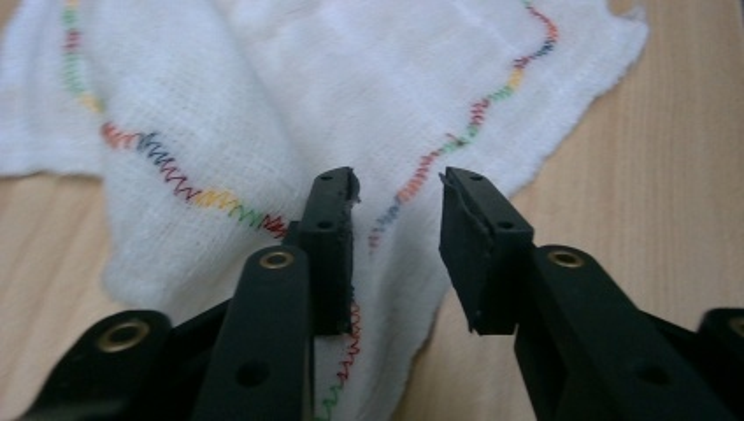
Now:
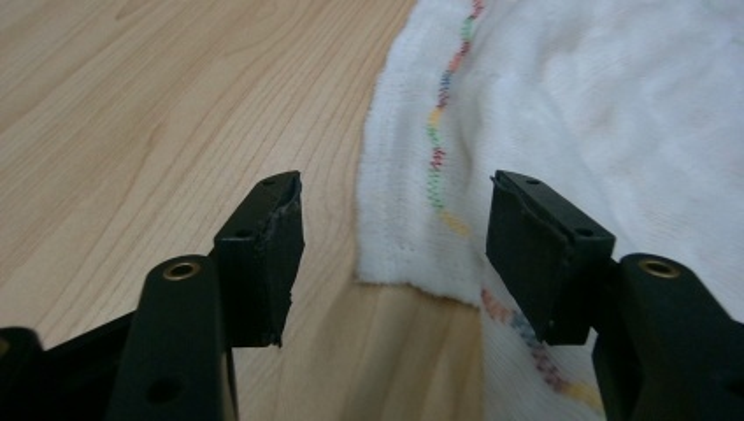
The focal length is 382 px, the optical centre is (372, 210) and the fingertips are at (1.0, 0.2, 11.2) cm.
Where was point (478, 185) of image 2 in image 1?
[83, 43]
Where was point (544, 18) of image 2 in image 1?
out of view
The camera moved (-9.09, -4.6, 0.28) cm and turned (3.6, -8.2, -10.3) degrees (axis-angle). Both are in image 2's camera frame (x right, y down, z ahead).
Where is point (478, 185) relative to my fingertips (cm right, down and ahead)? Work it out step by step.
Match in image 1: (83, 43)
Lens distortion: small
Without the rotation = (83, 43) rotated by (-3.6, 8.2, 10.3) degrees = (195, 45)
Parallax in x = 195 - 478 = -283 px
Pixels from centre = 195 - 372 = -177 px
Depth = (focal length * move right - pixels from centre * move ahead) / parallax = (382 * (-9.09) - (-177) * 0.28) / (-283) = (-3472.38 - (-49.56)) / (-283) = -3422.82 / (-283) = 12.1 cm
Right of the camera = (x - centre x) * depth / focal length = (478 - 372) * 12.1 / 382 = 3.4 cm
Down from the camera = (y - centre y) * depth / focal length = (185 - 210) * 12.1 / 382 = -0.8 cm
Offset = (right, down, depth) - fingertips = (3.4, -0.8, 12.1) - (1.0, 0.2, 11.2) = (2.4, -1.0, 0.9) cm
Would the fingertips close on that exact spot? maybe
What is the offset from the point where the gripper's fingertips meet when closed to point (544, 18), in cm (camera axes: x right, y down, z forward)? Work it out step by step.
Match in image 1: out of view, so can't triangulate
Estimated depth: about 17.6 cm
Right of the camera: about 8.0 cm
Down from the camera: about -9.0 cm
Offset = (right, down, depth) - fingertips = (8.0, -9.0, 17.6) - (1.0, 0.2, 11.2) = (7.0, -9.2, 6.4) cm
Would the fingertips close on that exact spot? no
